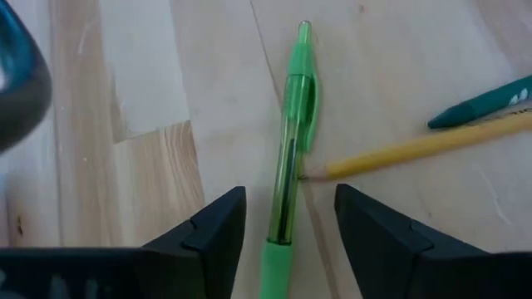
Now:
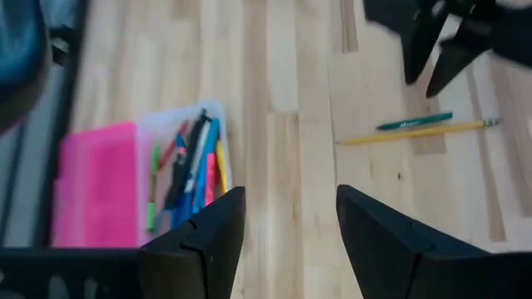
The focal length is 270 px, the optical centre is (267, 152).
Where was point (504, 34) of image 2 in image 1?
moved
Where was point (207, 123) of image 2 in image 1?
out of view
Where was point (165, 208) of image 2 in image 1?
out of view
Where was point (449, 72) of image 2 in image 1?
moved
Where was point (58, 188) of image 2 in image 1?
out of view
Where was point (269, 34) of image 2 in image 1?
out of view
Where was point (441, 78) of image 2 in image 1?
moved
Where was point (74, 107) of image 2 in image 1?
out of view
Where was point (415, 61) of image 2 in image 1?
moved
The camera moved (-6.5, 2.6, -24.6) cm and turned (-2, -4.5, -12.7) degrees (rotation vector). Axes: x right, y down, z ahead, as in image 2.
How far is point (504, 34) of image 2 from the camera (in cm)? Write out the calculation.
Same point in image 1: it moved, so can't triangulate
Depth by eye ≈ 17.8 cm
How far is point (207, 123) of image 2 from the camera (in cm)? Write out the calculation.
Same point in image 1: out of view, so can't triangulate
Depth by eye ≈ 37.9 cm
